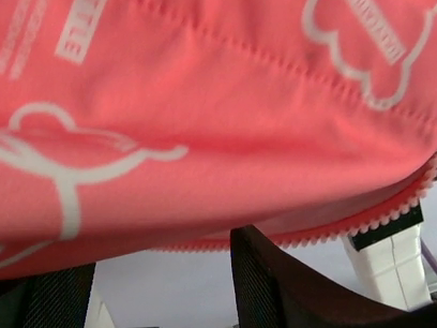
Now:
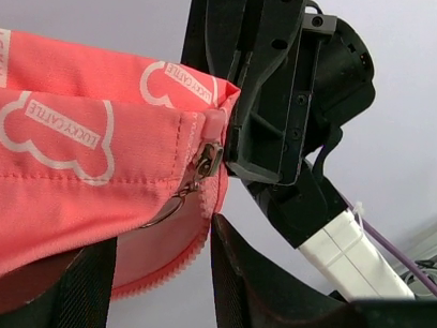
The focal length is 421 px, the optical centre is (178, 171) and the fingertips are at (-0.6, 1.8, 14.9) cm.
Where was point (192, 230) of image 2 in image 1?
[399, 189]
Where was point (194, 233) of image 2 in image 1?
[396, 192]
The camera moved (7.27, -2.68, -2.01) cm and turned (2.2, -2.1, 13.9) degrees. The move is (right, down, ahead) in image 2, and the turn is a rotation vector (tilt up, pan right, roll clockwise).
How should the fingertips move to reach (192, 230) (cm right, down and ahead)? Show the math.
In image 1: (399, 189)
Lens distortion: small
Without the rotation = (399, 189) rotated by (-2.2, 2.1, -13.9) degrees = (419, 149)
Disparity in x = 419 - 192 = 227 px
Pixels from centre = 419 - 178 = 241 px
Depth = (focal length * move right - pixels from centre * move ahead) / disparity = (421 * 7.27 - 241 * (-2.01)) / 227 = (3060.67 - (-484.41)) / 227 = 3545.08 / 227 = 15.6 cm
Right of the camera = (x - centre x) * depth / focal length = (192 - 178) * 15.6 / 421 = 0.5 cm
Down from the camera = (y - centre y) * depth / focal length = (230 - 171) * 15.6 / 421 = 2.2 cm
From the fingertips = (right, down, depth) - fingertips = (0.5, 2.2, 15.6) - (-0.6, 1.8, 14.9) = (1.1, 0.4, 0.7) cm
If I closed now, would that point be between the fingertips? yes
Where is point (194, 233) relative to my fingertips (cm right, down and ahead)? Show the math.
In image 1: (396, 192)
Lens distortion: small
Without the rotation = (396, 192) rotated by (-2.2, 2.1, -13.9) degrees = (416, 153)
Disparity in x = 416 - 194 = 222 px
Pixels from centre = 416 - 178 = 238 px
Depth = (focal length * move right - pixels from centre * move ahead) / disparity = (421 * 7.27 - 238 * (-2.01)) / 222 = (3060.67 - (-478.38)) / 222 = 3539.05 / 222 = 15.9 cm
Right of the camera = (x - centre x) * depth / focal length = (194 - 178) * 15.9 / 421 = 0.6 cm
Down from the camera = (y - centre y) * depth / focal length = (233 - 171) * 15.9 / 421 = 2.3 cm
From the fingertips = (right, down, depth) - fingertips = (0.6, 2.3, 15.9) - (-0.6, 1.8, 14.9) = (1.2, 0.5, 1.0) cm
If I closed now, would that point be between the fingertips? maybe
